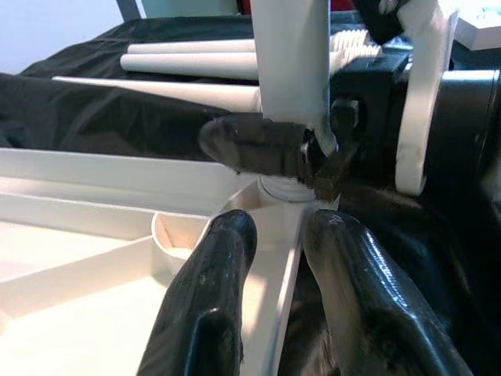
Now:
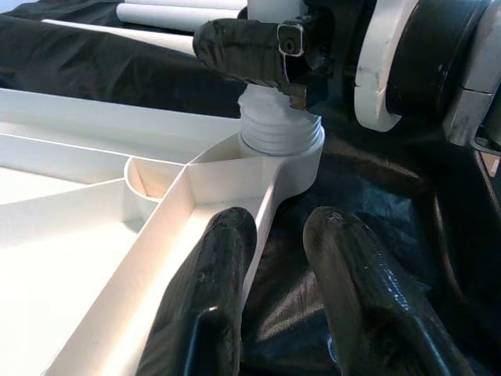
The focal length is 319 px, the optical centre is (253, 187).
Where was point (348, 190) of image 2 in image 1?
hidden
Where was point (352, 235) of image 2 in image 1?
on the gripper
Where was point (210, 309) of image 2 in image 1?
on the gripper
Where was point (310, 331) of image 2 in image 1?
out of view
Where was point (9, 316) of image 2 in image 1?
out of view
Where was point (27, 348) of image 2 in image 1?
out of view
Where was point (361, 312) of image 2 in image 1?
on the gripper
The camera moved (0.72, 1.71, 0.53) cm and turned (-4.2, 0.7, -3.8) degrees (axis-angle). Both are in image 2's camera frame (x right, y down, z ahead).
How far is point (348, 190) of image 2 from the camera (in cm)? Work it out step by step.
Same point in image 1: hidden, so can't triangulate
Depth ≈ 20.0 cm
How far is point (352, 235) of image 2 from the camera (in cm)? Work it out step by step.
Same point in image 1: it moves with the camera, so can't triangulate
Depth ≈ 7.6 cm
